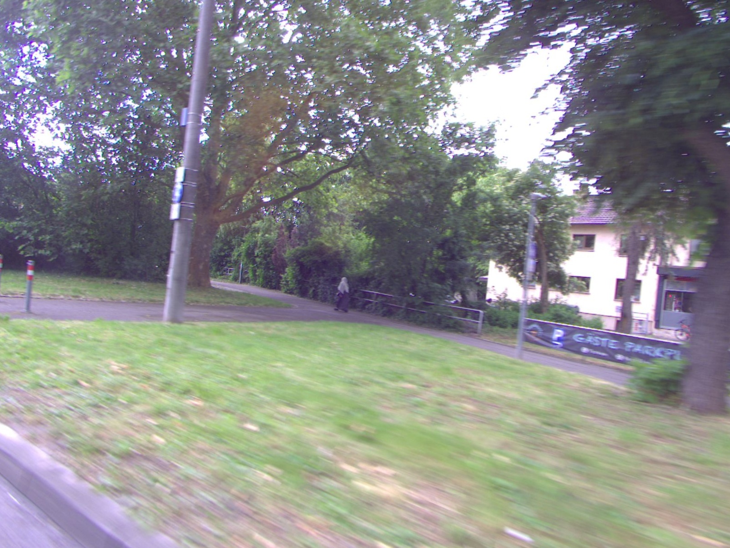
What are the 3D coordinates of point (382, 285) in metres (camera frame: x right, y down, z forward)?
(0.96, 0.61, 24.12)

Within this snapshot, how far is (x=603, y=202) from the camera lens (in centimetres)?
926

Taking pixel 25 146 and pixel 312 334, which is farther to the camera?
pixel 25 146

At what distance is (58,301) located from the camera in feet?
38.5

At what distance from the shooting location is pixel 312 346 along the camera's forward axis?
832 cm

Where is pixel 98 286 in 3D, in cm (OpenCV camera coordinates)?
(-871, 41, 1522)

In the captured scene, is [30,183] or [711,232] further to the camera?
[30,183]

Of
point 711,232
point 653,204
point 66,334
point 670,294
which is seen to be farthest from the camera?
point 670,294

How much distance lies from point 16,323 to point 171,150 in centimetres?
1394

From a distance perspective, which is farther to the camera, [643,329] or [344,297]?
[643,329]

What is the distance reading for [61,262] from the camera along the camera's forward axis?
19.9 m

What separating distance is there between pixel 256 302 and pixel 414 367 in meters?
12.2

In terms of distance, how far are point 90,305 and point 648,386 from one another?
12.3 metres

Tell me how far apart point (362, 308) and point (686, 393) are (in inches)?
661

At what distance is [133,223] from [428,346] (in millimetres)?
16885

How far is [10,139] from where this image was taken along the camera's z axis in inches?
604

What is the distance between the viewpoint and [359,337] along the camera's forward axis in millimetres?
10623

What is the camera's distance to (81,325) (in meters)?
7.86

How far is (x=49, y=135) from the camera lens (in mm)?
18759

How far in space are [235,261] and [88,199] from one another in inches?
681

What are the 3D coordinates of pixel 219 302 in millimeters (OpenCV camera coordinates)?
(-5286, 993, 16684)

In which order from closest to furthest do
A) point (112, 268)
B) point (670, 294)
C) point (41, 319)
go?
point (41, 319) < point (112, 268) < point (670, 294)

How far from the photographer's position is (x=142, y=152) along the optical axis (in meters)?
21.0
